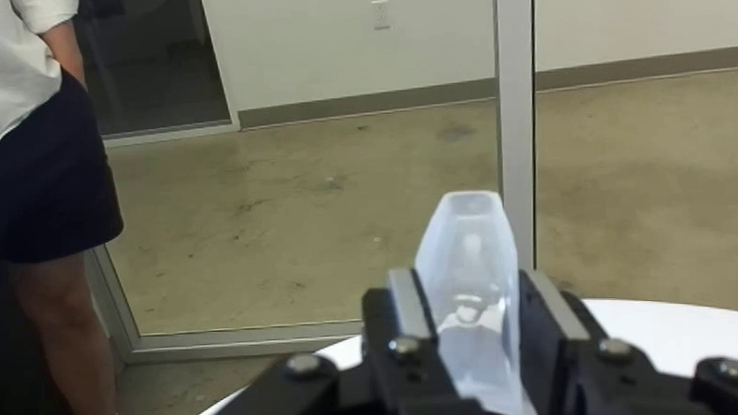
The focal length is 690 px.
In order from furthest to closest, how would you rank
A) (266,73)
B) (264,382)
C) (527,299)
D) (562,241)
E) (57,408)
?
(266,73), (562,241), (57,408), (527,299), (264,382)

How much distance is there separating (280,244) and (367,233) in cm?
30.8

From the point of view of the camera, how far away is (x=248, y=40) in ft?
8.429

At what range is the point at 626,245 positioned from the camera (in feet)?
6.757

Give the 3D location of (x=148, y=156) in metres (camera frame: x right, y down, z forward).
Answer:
(-1.018, -0.233, 3.139)

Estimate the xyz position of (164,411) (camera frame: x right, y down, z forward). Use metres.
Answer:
(-0.547, 0.545, 1.774)

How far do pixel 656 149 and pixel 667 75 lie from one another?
0.770 metres

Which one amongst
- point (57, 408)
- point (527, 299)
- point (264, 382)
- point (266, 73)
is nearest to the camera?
point (264, 382)

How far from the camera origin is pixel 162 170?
2.999m

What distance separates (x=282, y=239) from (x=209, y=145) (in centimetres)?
99.0

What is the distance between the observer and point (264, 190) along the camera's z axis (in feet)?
8.831

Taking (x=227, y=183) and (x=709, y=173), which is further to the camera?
(x=227, y=183)

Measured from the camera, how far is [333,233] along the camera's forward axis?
2330mm

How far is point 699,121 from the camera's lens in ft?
8.919

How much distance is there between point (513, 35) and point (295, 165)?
160.1cm

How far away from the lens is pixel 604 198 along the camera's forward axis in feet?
7.603

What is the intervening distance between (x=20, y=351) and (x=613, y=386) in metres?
1.626

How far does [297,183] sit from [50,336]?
1414 mm

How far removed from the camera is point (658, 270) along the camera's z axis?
193.3 centimetres

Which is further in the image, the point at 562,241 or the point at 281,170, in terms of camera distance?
the point at 281,170

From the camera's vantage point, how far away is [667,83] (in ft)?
10.193

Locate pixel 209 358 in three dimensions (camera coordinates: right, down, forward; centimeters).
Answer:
(-46.3, 43.7, 193.9)
